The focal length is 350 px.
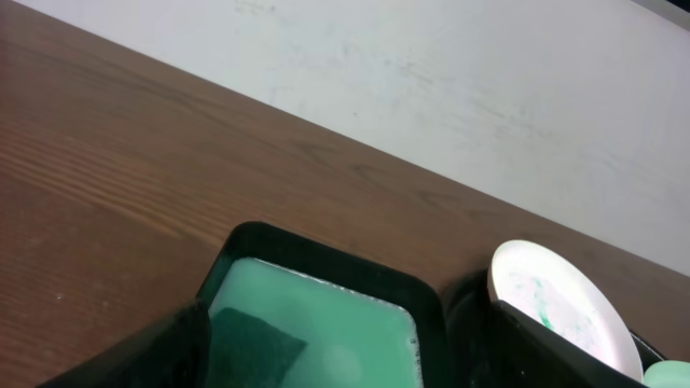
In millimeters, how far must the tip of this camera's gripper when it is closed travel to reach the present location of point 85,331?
207

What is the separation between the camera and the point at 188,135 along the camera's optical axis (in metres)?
0.429

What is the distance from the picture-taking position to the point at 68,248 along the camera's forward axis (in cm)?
25.3

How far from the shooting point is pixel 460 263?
43.7 centimetres

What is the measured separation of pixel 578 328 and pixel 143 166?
1.654 ft

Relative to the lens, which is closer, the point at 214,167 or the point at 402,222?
the point at 214,167

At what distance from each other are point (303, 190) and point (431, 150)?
0.283 m

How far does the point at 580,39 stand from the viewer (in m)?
0.517

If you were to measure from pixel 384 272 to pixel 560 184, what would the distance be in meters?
0.487

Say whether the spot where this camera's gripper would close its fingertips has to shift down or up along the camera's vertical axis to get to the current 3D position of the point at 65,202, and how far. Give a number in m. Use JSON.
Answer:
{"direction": "up", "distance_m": 0.028}

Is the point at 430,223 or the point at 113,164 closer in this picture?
the point at 113,164

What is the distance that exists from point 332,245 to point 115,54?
0.455m

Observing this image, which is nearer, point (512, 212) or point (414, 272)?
point (414, 272)

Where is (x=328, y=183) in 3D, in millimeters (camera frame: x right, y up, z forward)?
(-25, 15, 465)

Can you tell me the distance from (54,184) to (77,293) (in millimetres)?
120

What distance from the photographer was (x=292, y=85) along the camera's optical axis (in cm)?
57.3

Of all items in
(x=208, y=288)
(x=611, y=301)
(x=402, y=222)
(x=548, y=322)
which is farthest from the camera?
(x=611, y=301)

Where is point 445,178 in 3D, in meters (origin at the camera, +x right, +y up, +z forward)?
(0.179, 0.030, 0.636)

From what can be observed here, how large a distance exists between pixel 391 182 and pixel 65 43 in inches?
20.08

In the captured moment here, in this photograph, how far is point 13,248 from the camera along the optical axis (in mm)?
238

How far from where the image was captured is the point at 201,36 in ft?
1.780

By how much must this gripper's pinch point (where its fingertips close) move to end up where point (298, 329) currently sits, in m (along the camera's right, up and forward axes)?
(-0.036, -0.069, 0.172)

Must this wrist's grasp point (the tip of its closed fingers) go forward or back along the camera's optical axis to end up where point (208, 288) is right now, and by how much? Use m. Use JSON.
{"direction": "forward", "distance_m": 0.164}

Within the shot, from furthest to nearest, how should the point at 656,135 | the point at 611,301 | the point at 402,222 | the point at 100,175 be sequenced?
the point at 656,135
the point at 611,301
the point at 402,222
the point at 100,175

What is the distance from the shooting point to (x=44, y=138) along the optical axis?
0.332 m

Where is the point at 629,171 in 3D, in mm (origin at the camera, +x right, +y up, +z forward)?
(500, 41, 614)

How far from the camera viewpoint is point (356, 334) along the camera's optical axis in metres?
0.284
